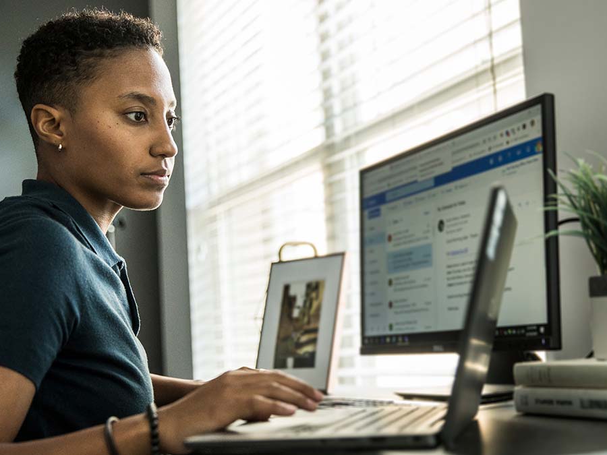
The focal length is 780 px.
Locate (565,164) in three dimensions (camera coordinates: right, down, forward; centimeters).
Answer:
(45, -11, 134)

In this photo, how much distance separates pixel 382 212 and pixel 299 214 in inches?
40.6

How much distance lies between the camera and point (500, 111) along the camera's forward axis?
1.18 metres

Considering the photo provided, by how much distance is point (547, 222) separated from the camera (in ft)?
3.51

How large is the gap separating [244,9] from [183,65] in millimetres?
684

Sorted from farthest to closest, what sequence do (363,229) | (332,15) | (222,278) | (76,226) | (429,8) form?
1. (222,278)
2. (332,15)
3. (429,8)
4. (363,229)
5. (76,226)

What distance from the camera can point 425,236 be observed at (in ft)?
4.41

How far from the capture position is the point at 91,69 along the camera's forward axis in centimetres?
133

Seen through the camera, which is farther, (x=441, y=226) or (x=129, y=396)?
(x=441, y=226)

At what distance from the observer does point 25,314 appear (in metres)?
0.91

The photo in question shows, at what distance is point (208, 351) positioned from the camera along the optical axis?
10.5ft

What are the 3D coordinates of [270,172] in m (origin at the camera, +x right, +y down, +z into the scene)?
(-0.12, -0.19, 2.72)

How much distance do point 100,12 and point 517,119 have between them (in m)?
0.87

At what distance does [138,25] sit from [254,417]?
0.86m

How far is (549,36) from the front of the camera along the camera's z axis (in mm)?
1383

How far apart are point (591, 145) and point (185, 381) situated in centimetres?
90

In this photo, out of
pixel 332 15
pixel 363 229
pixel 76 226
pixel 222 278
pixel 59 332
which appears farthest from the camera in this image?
pixel 222 278

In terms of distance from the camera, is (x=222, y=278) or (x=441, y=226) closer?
(x=441, y=226)

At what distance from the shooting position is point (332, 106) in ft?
7.81

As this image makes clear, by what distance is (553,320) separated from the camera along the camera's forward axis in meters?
1.06

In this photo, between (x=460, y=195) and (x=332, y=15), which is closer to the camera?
(x=460, y=195)

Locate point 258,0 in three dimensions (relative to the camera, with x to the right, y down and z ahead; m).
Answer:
(-0.16, -0.82, 2.83)

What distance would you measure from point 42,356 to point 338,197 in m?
1.45
